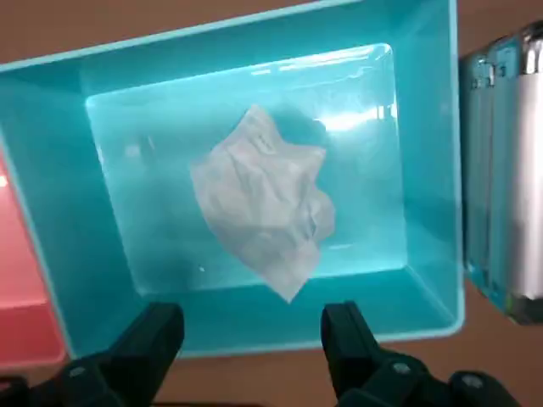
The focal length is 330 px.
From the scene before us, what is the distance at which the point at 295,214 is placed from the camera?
31.5cm

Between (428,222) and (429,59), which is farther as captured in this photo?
(428,222)

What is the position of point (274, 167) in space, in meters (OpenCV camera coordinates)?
(0.000, -0.037, 0.305)

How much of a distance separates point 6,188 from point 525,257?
0.463 meters

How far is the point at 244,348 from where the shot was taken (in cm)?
26.3

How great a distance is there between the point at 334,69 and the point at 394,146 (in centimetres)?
9.1

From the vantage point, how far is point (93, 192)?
1.076ft

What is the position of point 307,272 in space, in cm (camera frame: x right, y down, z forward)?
(2.9, 5.8, 29.0)

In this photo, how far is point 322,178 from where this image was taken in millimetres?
324

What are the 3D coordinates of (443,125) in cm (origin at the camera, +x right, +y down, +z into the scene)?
(12.0, -5.8, 23.2)

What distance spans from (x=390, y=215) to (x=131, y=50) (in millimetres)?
266

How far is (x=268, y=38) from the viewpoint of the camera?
9.77 inches

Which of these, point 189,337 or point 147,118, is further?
point 147,118

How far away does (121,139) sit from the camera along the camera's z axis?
331 millimetres

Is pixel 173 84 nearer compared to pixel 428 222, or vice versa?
pixel 428 222

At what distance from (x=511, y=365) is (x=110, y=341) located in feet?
1.367

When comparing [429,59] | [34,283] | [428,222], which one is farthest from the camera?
[34,283]

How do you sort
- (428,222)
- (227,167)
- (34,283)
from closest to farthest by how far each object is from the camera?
1. (428,222)
2. (227,167)
3. (34,283)

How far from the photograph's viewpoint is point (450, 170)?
0.230m

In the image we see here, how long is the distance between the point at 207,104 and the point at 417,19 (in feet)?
0.626

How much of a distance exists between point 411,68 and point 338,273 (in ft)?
0.670

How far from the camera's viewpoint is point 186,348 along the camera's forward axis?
0.274 meters

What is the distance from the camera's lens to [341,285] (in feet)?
1.088
